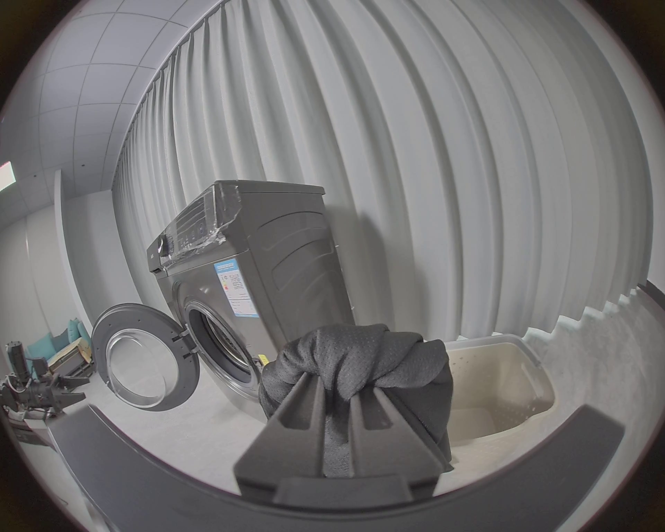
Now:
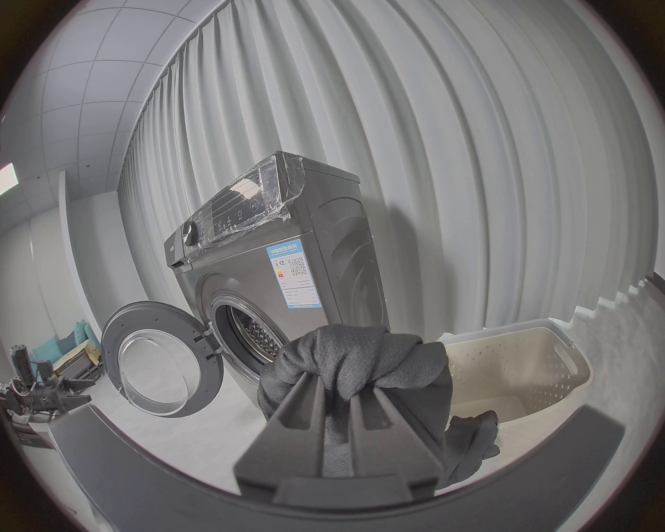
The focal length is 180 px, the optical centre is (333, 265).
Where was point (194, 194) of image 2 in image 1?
[181, 197]
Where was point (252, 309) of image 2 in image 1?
[214, 315]
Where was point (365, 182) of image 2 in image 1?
[335, 191]
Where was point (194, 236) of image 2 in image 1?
[166, 248]
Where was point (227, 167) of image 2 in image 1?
[209, 173]
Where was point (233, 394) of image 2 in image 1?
[213, 392]
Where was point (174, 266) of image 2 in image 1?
[154, 272]
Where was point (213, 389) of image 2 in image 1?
[190, 385]
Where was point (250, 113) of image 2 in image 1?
[231, 122]
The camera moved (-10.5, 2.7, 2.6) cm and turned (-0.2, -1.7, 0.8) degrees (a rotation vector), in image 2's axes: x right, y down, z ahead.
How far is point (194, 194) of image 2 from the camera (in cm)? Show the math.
Match in image 1: (181, 197)
Lens distortion: too large to triangulate
Depth ≈ 106.5 cm
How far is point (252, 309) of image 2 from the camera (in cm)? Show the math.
Match in image 1: (214, 315)
Lens distortion: too large to triangulate
Depth ≈ 37.8 cm
